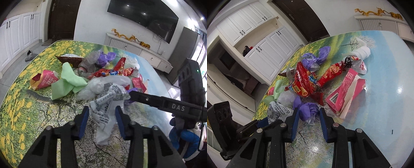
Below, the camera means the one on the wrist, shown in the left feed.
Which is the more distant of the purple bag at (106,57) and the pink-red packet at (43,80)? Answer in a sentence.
Between the purple bag at (106,57) and the pink-red packet at (43,80), the object deeper in the scene is the purple bag.
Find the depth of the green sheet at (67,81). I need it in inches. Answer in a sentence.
The range from the camera to the green sheet at (67,81) is 5.3 in.
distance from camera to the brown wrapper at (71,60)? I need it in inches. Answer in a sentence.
Relative to the camera, the brown wrapper at (71,60) sits at a depth of 7.8 in.
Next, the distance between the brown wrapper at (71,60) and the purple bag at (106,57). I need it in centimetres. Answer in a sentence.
The distance separating the brown wrapper at (71,60) and the purple bag at (106,57) is roughly 10.1 cm.
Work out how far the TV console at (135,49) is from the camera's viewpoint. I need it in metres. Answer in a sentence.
From where the picture was taken, the TV console at (135,49) is about 1.182 m away.
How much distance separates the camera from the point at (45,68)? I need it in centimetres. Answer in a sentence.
The estimated depth of the point at (45,68) from the camera is 19.1 cm.
